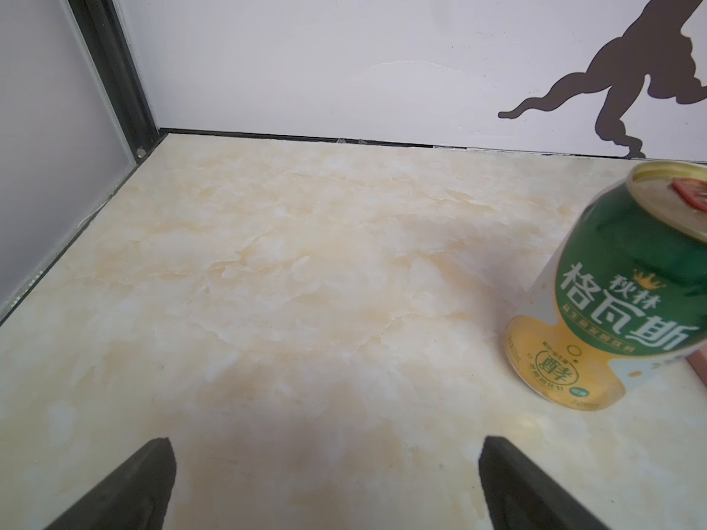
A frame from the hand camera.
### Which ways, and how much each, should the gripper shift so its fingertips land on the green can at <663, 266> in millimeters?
Looks like 125 mm to the right, 37 mm up and 44 mm forward.

